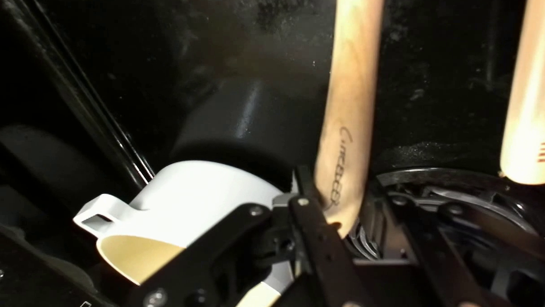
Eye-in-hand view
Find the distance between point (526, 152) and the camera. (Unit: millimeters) Approximately 184 millimeters
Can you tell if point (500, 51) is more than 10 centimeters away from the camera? Yep
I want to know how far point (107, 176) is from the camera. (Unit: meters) Approximately 0.424 meters
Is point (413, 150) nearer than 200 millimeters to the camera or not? Nope
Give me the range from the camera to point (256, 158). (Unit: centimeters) Approximately 36.6 centimeters
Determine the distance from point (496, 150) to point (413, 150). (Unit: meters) Approximately 0.061 meters
